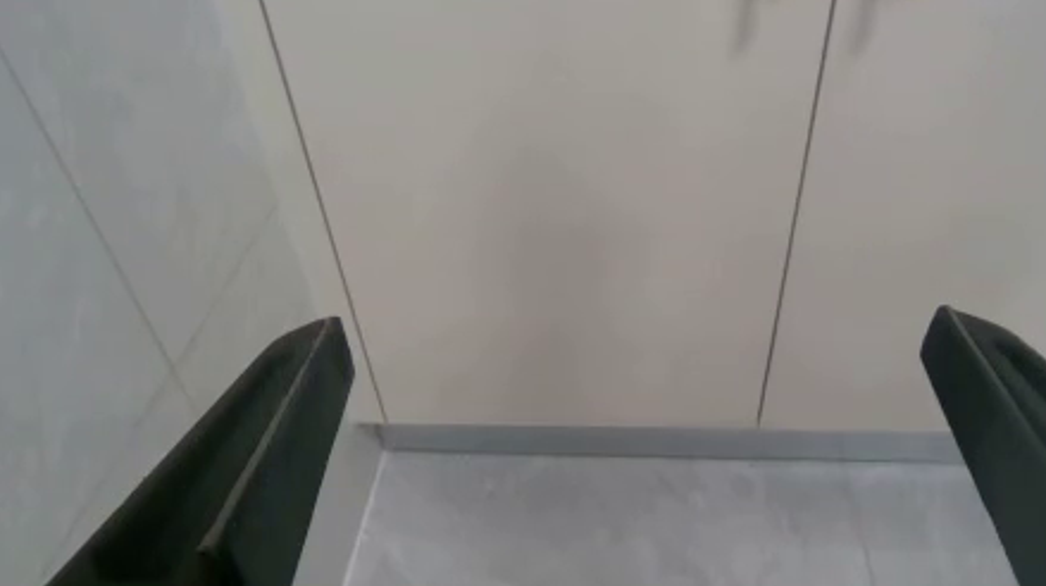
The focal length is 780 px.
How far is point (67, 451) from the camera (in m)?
0.433
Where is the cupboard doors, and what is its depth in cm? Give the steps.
Pixel: (780, 151)
Edges: (315, 181), (799, 181)
Apparent span = 799 − 315 = 484 px
Actual span ≈ 36.7 cm
Depth = focal length × actual span / apparent span = 780 × 36.7 / 484 = 59.1 cm
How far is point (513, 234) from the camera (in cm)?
62.2
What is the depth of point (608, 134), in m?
0.558
